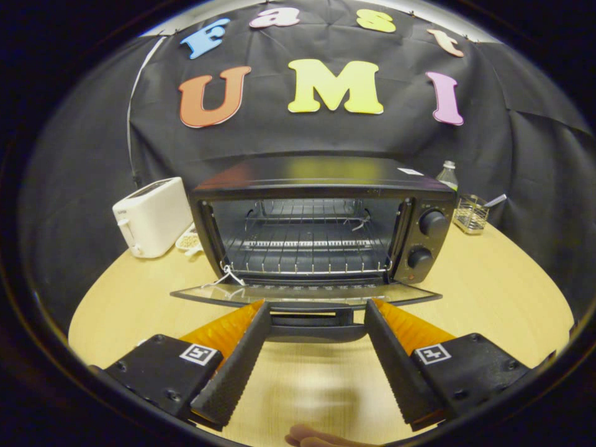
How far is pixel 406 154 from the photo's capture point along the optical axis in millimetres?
623

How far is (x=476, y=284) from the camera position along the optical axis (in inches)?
9.71

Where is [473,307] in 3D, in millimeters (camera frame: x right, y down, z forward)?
(290, 163, 205)

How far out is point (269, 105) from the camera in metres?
0.593

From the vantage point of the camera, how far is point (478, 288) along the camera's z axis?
0.235 metres

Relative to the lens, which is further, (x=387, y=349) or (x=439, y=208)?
(x=439, y=208)

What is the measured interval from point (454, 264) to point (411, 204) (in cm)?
24.6

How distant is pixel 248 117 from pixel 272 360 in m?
0.773

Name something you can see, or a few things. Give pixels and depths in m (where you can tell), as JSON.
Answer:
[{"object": "clear bottle", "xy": [447, 176]}, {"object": "wire holder", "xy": [470, 214]}, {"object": "black toaster oven", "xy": [320, 217]}, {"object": "white pop-up toaster", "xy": [153, 217], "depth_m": 0.364}, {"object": "wire rack", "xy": [307, 245]}]

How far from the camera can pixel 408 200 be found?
0.676ft

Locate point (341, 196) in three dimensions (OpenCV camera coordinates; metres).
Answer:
(0.046, -0.033, 0.209)

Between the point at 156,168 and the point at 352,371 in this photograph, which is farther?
the point at 156,168

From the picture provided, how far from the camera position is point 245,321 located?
0.111m

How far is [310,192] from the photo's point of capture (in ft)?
0.690

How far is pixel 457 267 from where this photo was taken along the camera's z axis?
30.2cm

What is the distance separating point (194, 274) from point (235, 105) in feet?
2.157

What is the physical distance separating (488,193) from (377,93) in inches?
29.39

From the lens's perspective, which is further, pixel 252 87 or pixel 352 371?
pixel 252 87
